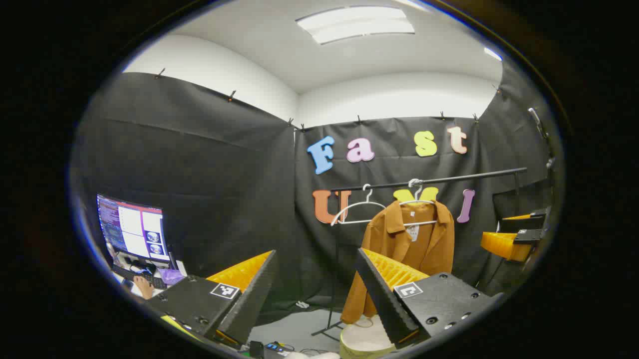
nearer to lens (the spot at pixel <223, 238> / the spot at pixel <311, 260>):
spot at pixel <223, 238>
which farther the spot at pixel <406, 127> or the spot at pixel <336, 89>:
spot at pixel <336, 89>
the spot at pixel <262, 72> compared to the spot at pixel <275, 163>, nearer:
spot at pixel <275, 163>
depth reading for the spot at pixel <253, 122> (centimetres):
102.1
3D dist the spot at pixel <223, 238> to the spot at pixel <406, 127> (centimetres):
159.8
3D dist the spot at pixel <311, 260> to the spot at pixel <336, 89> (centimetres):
243.6
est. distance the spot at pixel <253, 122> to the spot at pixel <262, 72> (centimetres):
141.6
